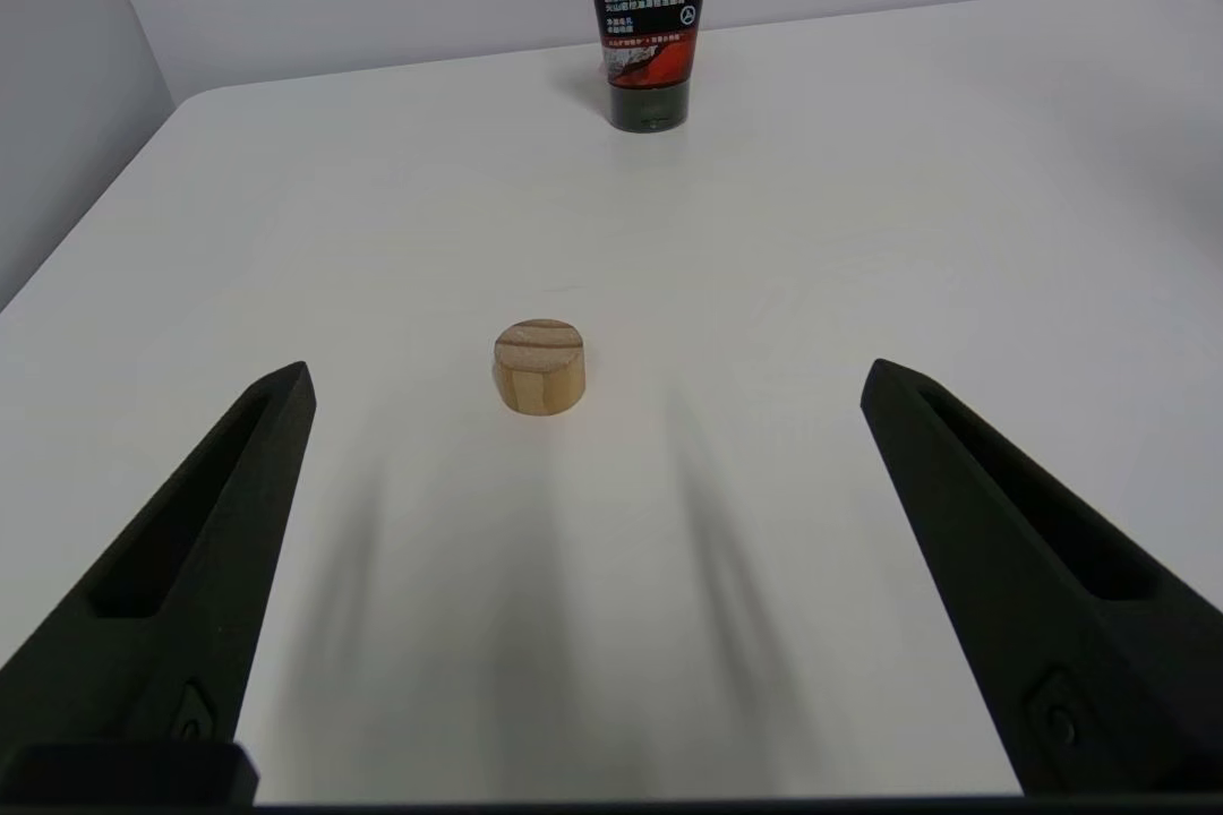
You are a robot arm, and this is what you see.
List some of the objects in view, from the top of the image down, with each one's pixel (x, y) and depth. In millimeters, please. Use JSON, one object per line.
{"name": "black red tube", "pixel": [648, 45], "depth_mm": 397}
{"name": "wooden cylinder block", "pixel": [539, 365], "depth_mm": 252}

